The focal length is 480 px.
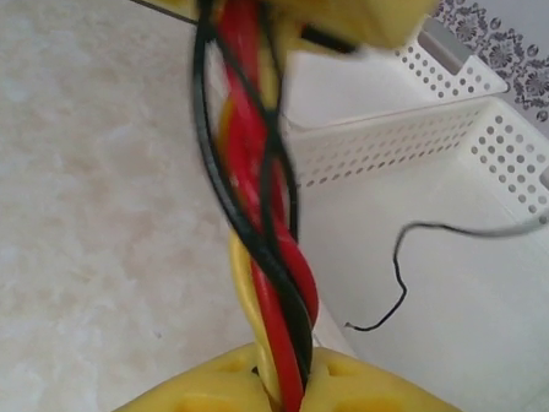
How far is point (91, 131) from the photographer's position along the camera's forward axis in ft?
1.43

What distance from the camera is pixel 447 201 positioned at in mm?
493

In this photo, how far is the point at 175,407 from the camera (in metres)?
0.07

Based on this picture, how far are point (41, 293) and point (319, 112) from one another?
339mm

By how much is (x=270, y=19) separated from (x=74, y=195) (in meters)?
0.35

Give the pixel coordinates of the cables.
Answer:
[268, 247]

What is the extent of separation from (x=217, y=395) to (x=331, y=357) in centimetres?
2.2

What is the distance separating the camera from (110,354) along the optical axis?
315 millimetres

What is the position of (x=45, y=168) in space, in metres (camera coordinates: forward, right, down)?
(0.396, -0.186, -0.031)

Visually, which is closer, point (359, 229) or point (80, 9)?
point (359, 229)

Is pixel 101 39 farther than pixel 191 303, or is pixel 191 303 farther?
pixel 101 39

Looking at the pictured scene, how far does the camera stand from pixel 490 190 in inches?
20.53

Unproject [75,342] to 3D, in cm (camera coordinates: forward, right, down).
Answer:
(31.4, -12.8, 8.8)

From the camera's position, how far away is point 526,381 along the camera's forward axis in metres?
0.38

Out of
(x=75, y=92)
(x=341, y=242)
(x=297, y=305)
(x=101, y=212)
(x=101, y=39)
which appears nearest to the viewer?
(x=297, y=305)

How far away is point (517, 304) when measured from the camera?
1.405 ft

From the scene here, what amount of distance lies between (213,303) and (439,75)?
41.2cm

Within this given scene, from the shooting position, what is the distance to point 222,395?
7.3 cm
